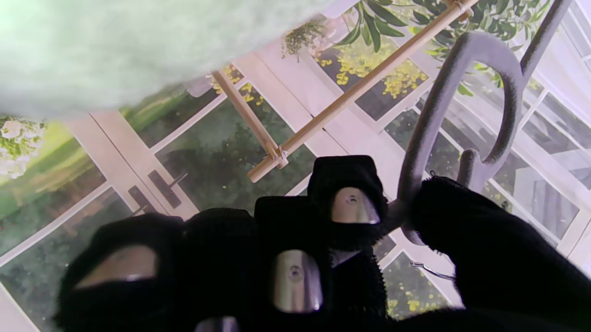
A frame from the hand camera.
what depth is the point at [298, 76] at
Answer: 47.4 cm.
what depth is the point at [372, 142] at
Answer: 45.4 cm.
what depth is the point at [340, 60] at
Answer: 49.5 cm.
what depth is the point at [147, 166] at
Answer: 43.0 cm.
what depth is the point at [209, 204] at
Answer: 42.3 cm.
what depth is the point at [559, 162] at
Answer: 48.5 cm.
